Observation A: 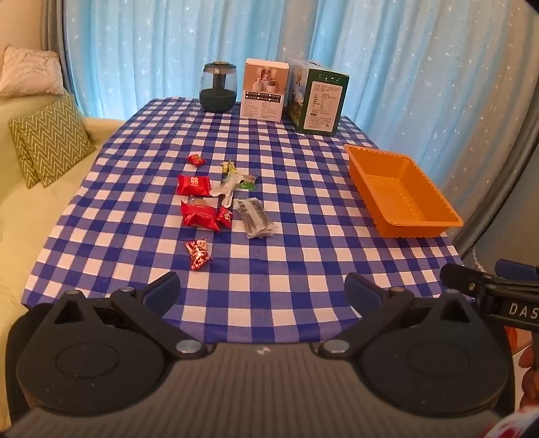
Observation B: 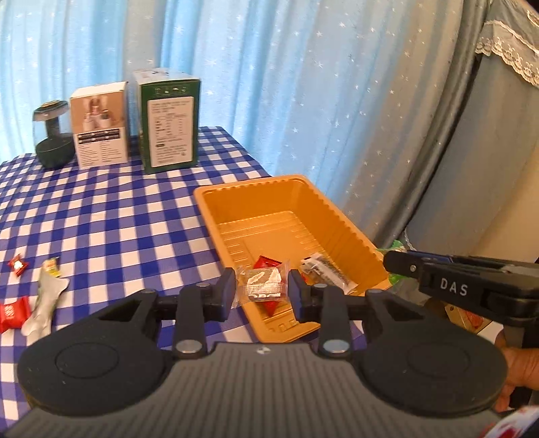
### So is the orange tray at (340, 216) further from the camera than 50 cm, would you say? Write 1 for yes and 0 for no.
0

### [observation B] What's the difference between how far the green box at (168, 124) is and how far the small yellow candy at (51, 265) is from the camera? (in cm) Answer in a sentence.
The depth of the green box at (168, 124) minus the depth of the small yellow candy at (51, 265) comes out to 19.5 cm.

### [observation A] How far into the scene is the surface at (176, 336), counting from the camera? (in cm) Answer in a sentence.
The scene depth at the surface at (176, 336) is 6.3 cm.

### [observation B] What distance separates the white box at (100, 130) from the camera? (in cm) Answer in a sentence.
The image puts the white box at (100, 130) at a depth of 46.9 cm.

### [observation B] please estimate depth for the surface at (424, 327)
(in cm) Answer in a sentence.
Seen from the camera, the surface at (424, 327) lies at a depth of 5.9 cm.

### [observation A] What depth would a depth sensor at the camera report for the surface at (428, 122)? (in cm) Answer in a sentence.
From where the picture was taken, the surface at (428, 122) is about 88.0 cm away.

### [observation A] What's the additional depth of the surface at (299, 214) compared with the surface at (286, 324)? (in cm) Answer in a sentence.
Behind the surface at (286, 324), at a greater camera distance, sits the surface at (299, 214), by 16.4 cm.

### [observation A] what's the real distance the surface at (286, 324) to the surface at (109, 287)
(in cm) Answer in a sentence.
distance from the surface at (286, 324) to the surface at (109, 287) is roughly 24.5 cm

